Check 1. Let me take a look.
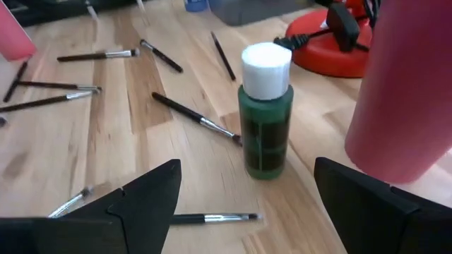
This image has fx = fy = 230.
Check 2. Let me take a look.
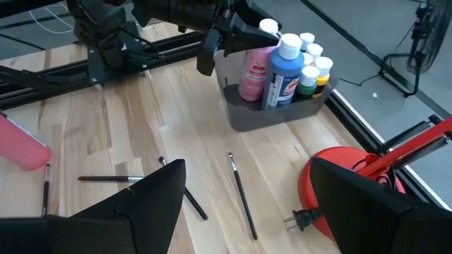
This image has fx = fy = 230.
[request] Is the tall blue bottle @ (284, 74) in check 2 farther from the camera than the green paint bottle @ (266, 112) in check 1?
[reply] Yes.
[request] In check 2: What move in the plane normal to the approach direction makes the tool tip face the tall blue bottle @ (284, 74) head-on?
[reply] Right 6.7 centimeters and up 1.0 centimeters.
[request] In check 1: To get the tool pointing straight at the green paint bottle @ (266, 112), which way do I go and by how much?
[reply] Right 1.0 centimeters and up 1.8 centimeters.
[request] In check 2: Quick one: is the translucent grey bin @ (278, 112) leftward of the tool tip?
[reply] No.
